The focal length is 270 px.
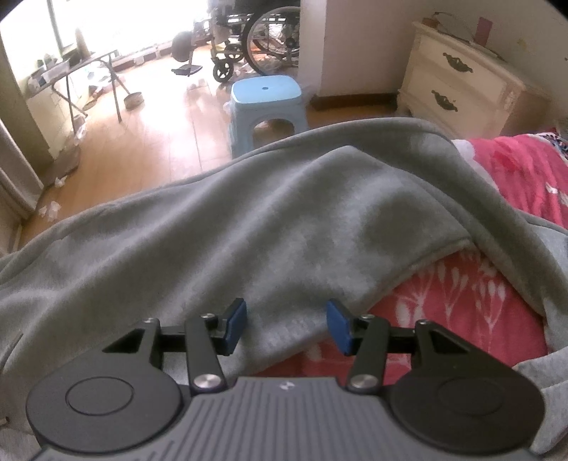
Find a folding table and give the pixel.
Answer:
(71, 69)

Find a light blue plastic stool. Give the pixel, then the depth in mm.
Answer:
(267, 106), 785 mm

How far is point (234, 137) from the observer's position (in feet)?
2.965

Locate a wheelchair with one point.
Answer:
(256,39)

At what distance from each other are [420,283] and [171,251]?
0.196m

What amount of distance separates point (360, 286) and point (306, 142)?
0.490 ft

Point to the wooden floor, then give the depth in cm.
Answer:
(160, 142), 108.8 cm

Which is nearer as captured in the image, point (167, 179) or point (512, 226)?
point (512, 226)

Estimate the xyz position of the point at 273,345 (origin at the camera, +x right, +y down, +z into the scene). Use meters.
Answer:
(-0.007, 0.058, 0.147)

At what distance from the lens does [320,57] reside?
3.203ft

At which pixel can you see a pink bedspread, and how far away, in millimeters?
(444, 301), 188 millimeters

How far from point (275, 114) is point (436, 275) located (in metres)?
0.782

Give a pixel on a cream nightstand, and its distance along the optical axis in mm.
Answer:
[458,85], 707 mm

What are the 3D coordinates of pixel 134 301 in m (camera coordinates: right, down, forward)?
(-0.113, 0.042, 0.173)

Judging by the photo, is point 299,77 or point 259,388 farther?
point 299,77

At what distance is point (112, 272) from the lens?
171mm

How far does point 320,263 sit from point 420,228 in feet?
0.293

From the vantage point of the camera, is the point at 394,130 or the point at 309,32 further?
the point at 309,32

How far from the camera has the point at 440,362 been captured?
64 millimetres

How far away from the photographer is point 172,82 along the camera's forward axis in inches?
57.33

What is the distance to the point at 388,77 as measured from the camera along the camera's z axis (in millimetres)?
1079

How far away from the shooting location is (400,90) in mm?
1020

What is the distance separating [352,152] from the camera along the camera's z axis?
0.753 ft
